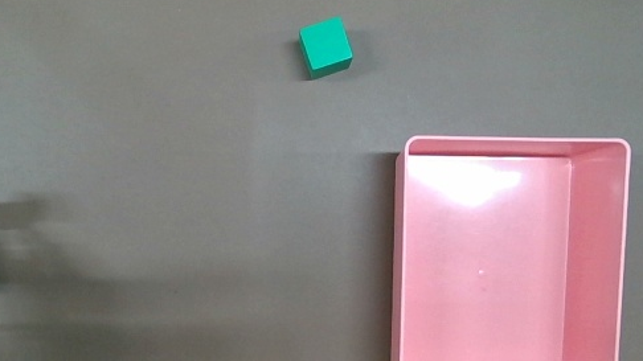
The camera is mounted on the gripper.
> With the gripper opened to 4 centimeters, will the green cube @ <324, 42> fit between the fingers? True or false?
false
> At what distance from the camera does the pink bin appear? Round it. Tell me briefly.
The scene depth at the pink bin is 64 centimeters.
